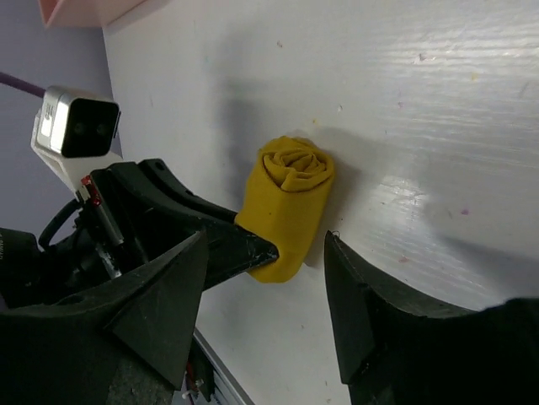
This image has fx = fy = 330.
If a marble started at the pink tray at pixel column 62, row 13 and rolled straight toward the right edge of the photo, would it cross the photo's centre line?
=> yes
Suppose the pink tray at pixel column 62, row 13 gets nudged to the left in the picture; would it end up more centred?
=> no
